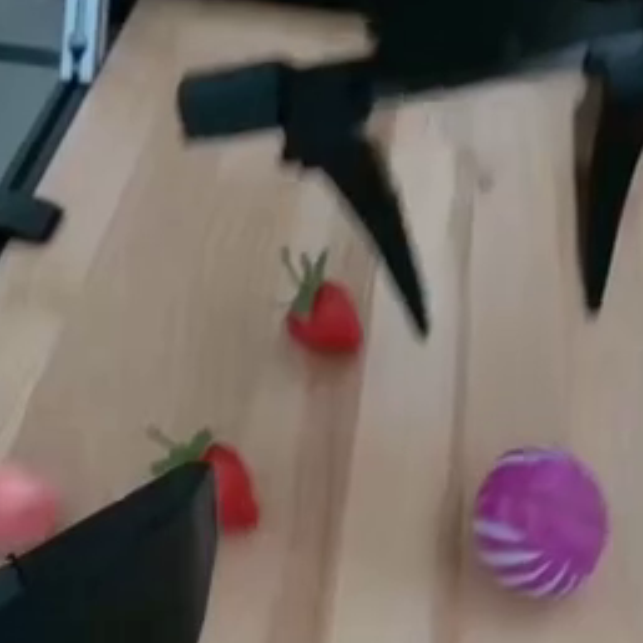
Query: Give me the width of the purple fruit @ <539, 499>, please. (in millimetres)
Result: About 49 mm.
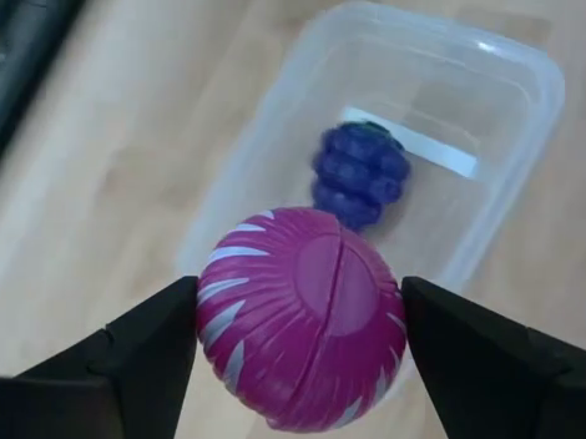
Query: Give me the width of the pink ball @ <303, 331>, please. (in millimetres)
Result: About 53 mm.
